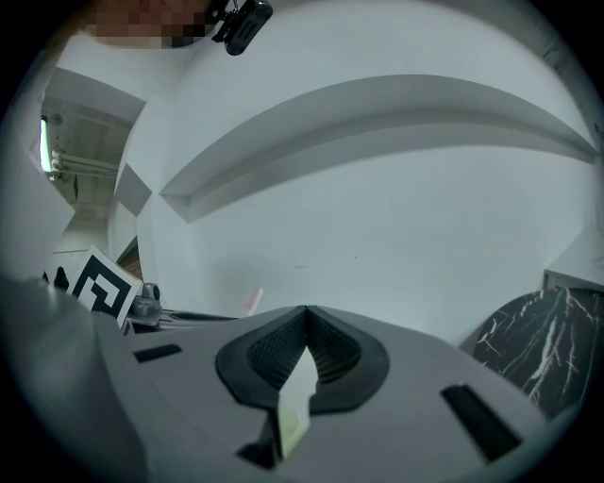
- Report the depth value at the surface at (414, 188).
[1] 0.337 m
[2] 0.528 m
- [1]
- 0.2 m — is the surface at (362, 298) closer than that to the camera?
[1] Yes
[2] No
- [2]
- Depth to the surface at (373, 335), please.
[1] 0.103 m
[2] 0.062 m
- [2]
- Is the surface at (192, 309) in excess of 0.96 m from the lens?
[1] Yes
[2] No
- [2]
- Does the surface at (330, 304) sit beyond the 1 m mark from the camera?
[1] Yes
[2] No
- [2]
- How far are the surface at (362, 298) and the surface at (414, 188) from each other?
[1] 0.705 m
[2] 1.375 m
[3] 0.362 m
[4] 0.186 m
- [3]
